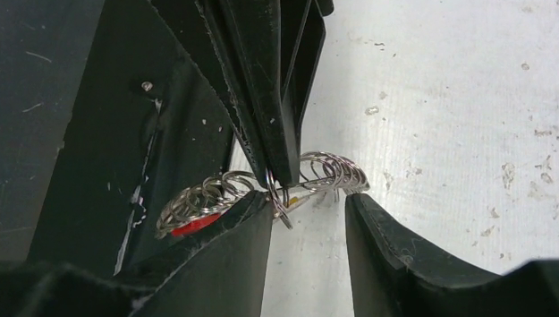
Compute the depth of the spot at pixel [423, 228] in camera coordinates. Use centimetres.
29.7 cm

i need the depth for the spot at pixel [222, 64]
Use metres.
0.139 m

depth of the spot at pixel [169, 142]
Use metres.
0.324 m

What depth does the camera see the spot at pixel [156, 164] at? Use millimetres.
321 mm

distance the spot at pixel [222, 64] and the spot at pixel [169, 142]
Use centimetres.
19.9 cm

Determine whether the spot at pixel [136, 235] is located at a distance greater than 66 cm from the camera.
no

